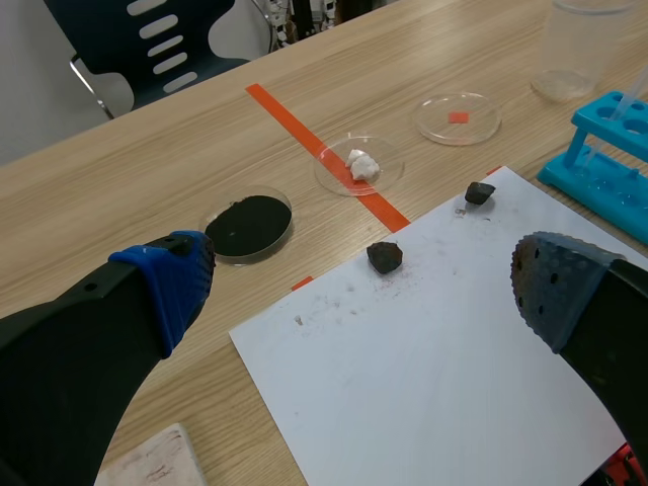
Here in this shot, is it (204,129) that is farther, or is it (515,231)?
(204,129)

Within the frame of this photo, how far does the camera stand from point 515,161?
38.9 cm

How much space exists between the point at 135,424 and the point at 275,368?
0.340ft

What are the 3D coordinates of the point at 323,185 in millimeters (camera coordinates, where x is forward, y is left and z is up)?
(401, 4, 65)

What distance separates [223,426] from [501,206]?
291 millimetres

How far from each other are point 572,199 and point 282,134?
30.6 centimetres

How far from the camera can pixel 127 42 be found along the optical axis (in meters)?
1.013

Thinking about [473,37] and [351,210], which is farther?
[473,37]

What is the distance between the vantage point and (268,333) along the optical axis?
1.002 feet

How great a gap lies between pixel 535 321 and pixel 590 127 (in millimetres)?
278

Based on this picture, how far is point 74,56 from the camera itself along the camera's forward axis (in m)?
1.078

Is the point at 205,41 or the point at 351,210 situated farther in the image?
the point at 205,41

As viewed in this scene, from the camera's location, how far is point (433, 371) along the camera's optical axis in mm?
273

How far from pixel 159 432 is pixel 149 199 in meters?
0.251

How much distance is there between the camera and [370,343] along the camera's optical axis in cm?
29.1

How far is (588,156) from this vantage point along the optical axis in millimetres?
337

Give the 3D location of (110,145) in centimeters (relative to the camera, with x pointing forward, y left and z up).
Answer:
(49.3, 27.0, 13.1)

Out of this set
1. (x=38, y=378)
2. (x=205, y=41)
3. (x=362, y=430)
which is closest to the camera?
(x=38, y=378)

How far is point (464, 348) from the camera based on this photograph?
0.920 feet

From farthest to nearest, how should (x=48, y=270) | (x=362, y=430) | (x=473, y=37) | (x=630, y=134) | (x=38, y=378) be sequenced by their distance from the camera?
1. (x=473, y=37)
2. (x=48, y=270)
3. (x=630, y=134)
4. (x=362, y=430)
5. (x=38, y=378)

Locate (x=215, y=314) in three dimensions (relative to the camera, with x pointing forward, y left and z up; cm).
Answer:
(32.2, 9.1, -5.2)

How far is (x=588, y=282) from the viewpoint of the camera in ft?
0.267

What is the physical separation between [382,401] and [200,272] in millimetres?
195
